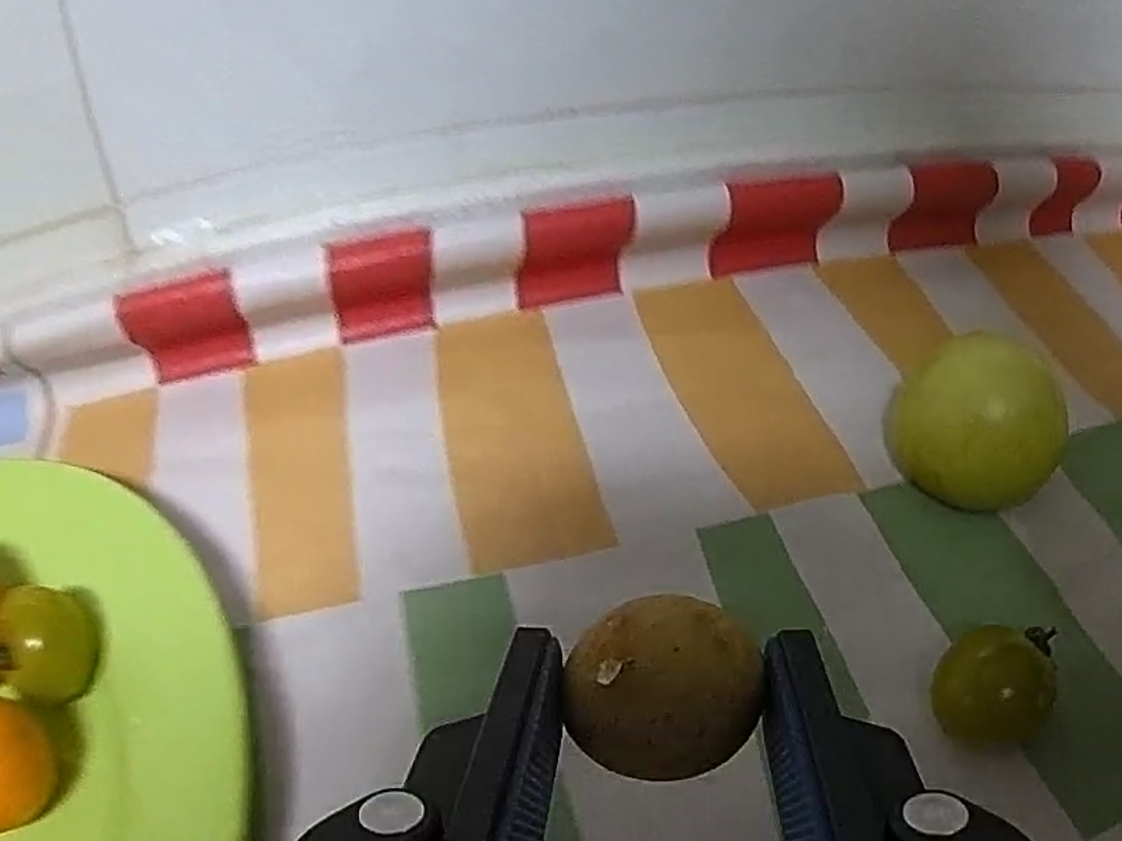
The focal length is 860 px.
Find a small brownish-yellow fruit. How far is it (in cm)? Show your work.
Pixel: (664, 705)
Opposite edges: (664, 593), (664, 783)
Size in pixels = 783 - 593 = 190 px
Actual size ≈ 2.6 cm
Distance = focal length · actual size / size in pixels = 860 · 2.6 / 190 = 11.8 cm
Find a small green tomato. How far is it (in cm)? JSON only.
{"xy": [994, 684], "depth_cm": 16.9}
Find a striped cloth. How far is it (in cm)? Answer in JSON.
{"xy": [532, 437], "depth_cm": 24.9}
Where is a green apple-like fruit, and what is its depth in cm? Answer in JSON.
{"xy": [976, 422], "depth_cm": 21.5}
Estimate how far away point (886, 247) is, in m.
0.33
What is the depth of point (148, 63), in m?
0.21
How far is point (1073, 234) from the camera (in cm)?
35.1
